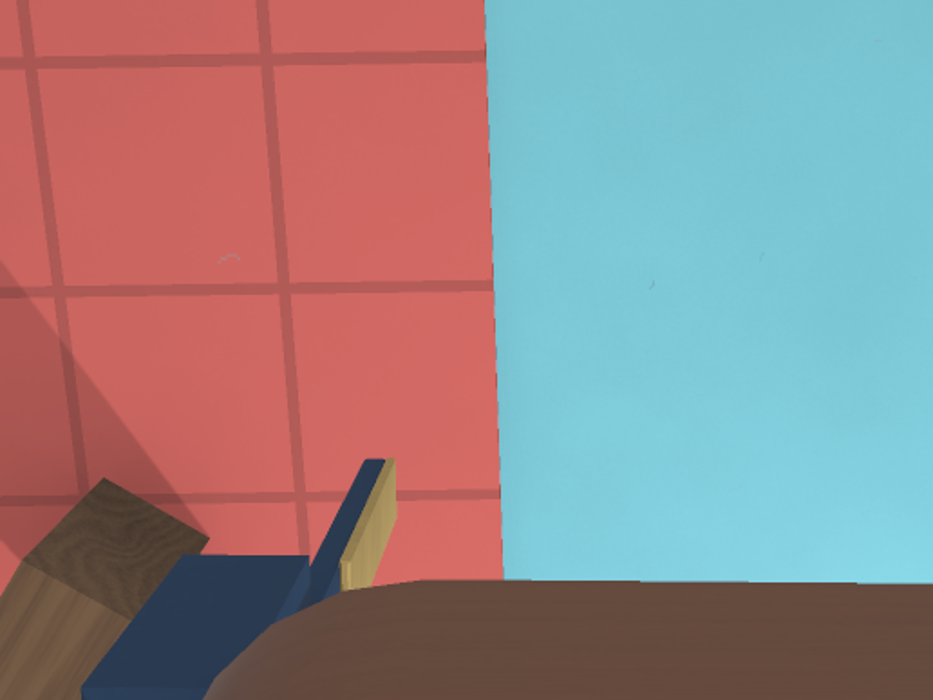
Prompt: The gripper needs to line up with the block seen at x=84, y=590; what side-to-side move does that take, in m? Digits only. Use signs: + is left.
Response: +0.11

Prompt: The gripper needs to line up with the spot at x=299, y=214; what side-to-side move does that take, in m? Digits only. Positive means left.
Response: +0.08

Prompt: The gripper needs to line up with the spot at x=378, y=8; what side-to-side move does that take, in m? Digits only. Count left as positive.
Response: +0.06

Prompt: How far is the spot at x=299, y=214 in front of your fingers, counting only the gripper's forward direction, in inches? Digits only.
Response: 4

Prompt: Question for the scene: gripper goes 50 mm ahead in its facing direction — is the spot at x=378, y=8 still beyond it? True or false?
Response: True

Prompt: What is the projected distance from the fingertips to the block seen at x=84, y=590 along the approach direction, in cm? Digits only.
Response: 6

